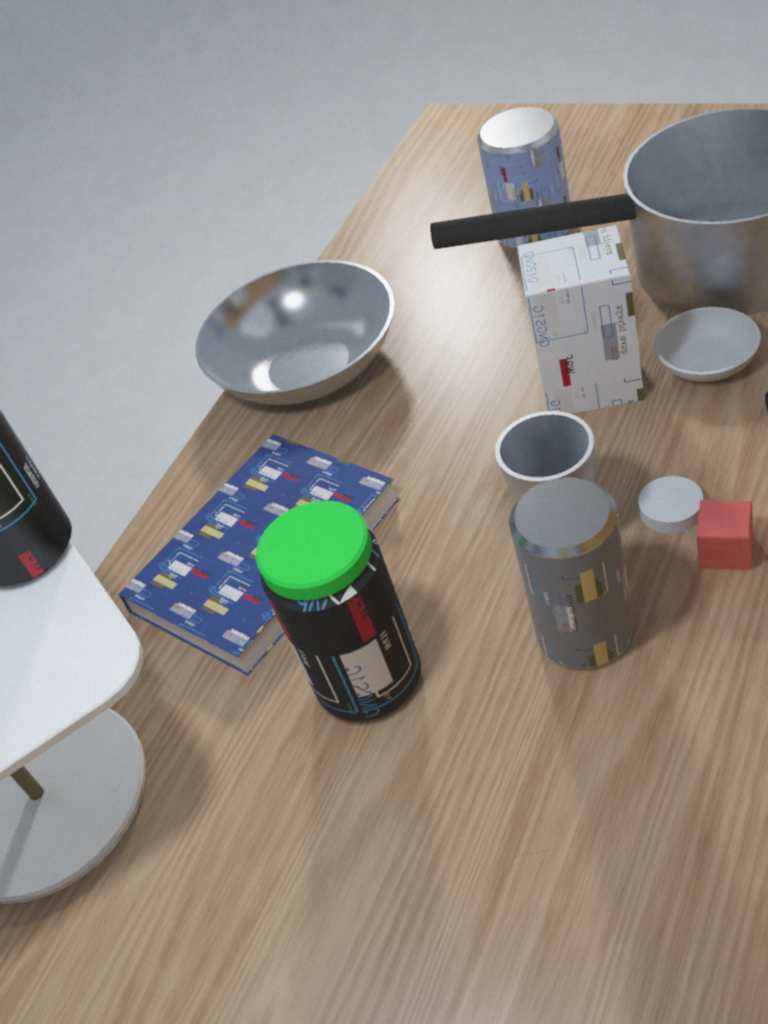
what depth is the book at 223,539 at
The book at 223,539 lies at roughly 924mm from the camera.
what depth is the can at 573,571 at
The can at 573,571 lies at roughly 716mm from the camera.
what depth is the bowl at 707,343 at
The bowl at 707,343 lies at roughly 974mm from the camera.
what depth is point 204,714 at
Point 204,714 lies at roughly 843mm from the camera.
